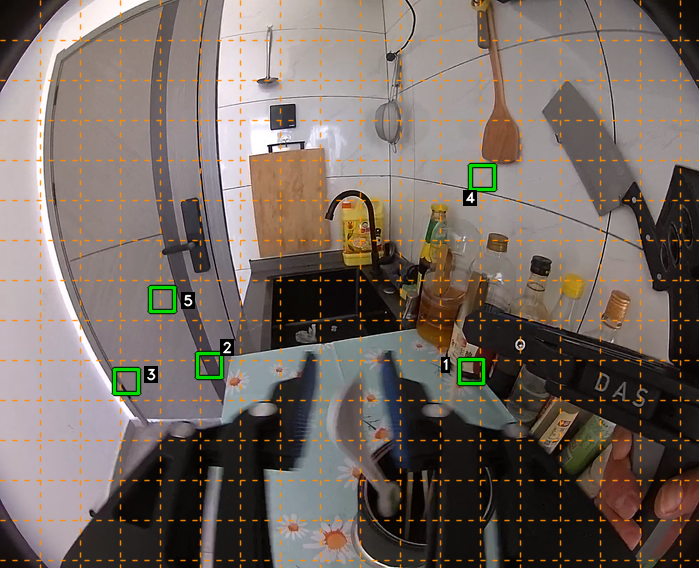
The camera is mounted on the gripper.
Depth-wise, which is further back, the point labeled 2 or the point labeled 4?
The point labeled 2.

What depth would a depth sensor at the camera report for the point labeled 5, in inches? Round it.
~36 inches.

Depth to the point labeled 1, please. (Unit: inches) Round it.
~17 inches.

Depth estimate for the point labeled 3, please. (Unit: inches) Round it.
~40 inches.

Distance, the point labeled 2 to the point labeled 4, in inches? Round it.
~50 inches.

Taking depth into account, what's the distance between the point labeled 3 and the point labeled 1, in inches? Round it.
~62 inches.

